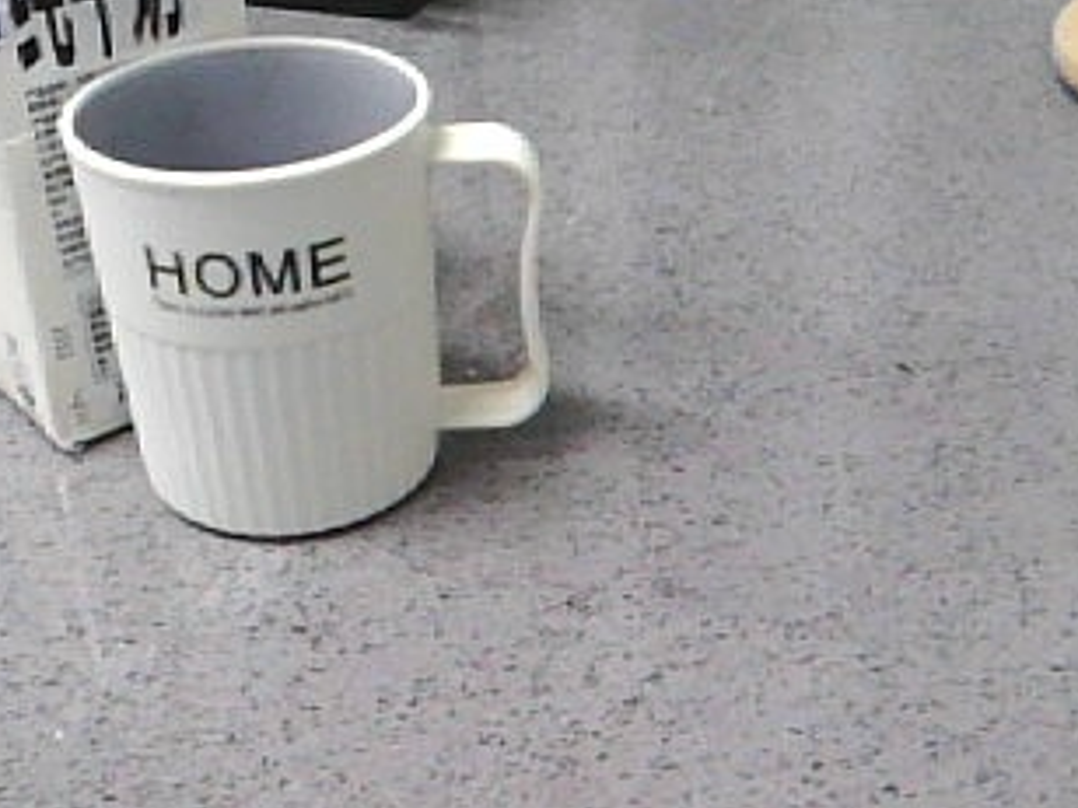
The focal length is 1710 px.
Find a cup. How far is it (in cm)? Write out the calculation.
Pixel: (260, 428)
Edge pixels: (273, 39), (386, 505)
Size in pixels = √((386 - 273)² + (505 - 39)²) = 480 px
Actual size ≈ 11.0 cm
Depth = focal length · actual size / size in pixels = 1710 · 11.0 / 480 = 39.2 cm
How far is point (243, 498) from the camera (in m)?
0.395
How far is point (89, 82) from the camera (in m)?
0.402
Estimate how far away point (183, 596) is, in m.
0.391
